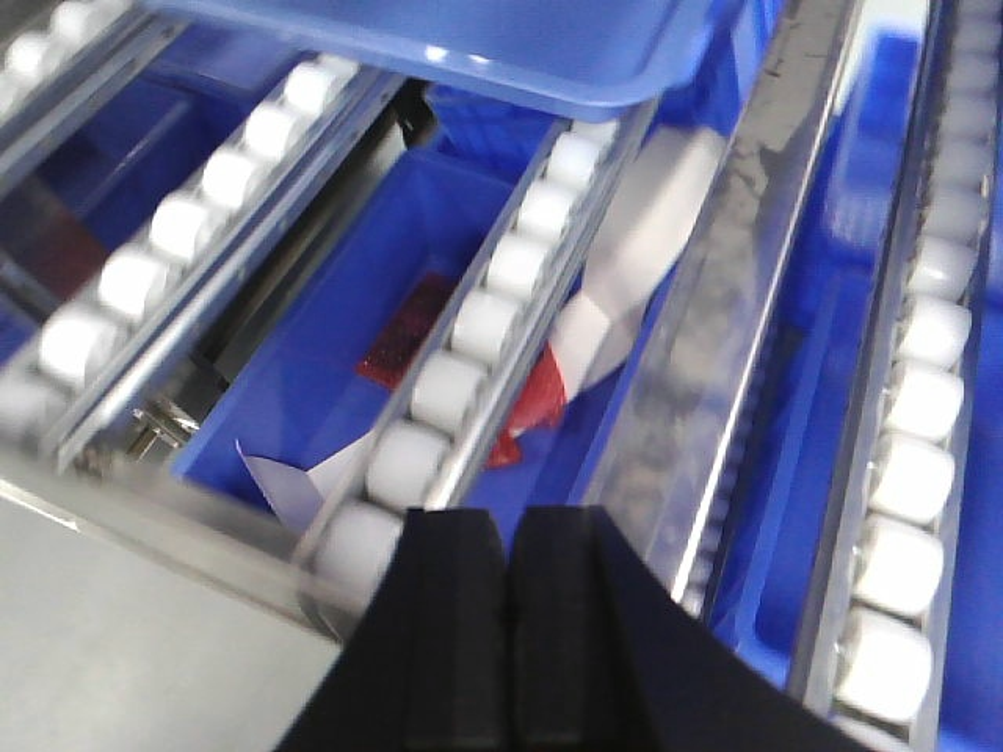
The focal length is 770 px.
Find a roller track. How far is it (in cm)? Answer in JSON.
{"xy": [472, 329], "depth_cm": 32.6}
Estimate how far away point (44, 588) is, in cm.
108.3
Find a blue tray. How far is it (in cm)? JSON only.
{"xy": [472, 38], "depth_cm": 36.2}
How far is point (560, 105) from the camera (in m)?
0.335
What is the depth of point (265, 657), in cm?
105.1
